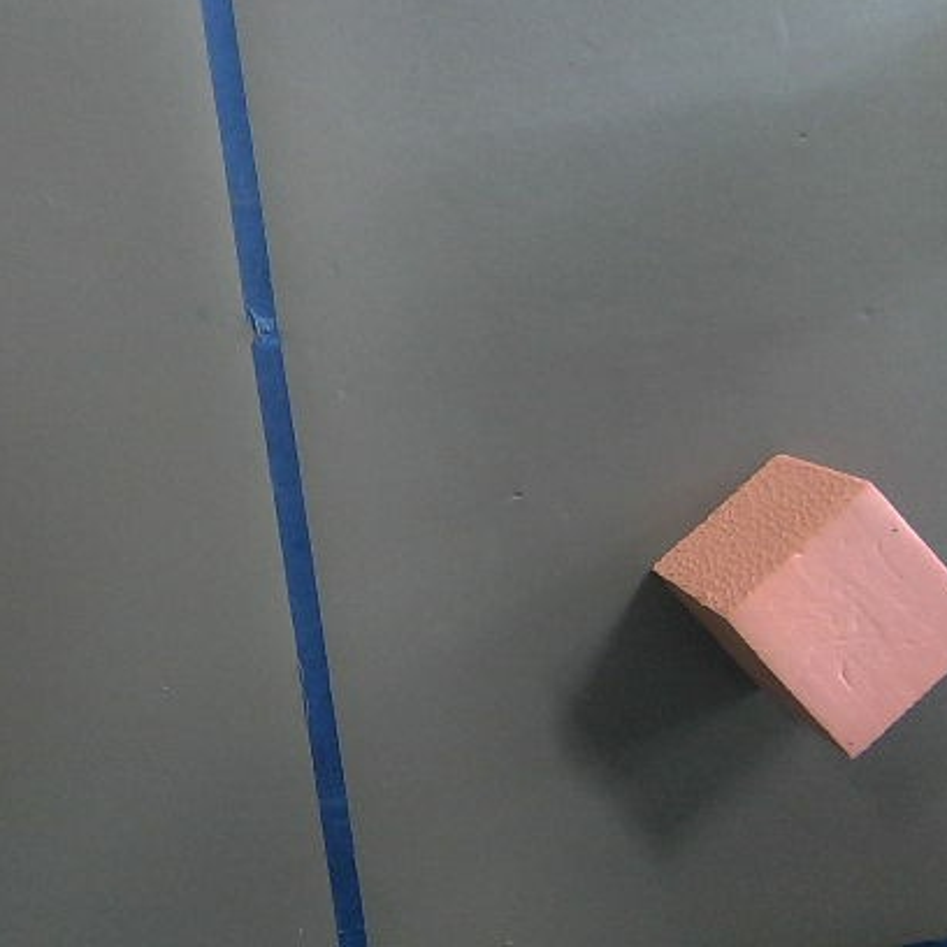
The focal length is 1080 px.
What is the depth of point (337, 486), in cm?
35.9
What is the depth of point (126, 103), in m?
0.34
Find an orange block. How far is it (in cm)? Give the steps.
Position in the image: (827, 602)
Edges: (750, 668), (903, 523)
Size in the image = sqrt((903 - 750)**2 + (668 - 523)**2) = 211 px
Actual size ~ 6.2 cm
Depth = focal length * actual size / size in the image = 1080 * 6.2 / 211 = 31.7 cm
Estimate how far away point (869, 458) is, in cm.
37.3
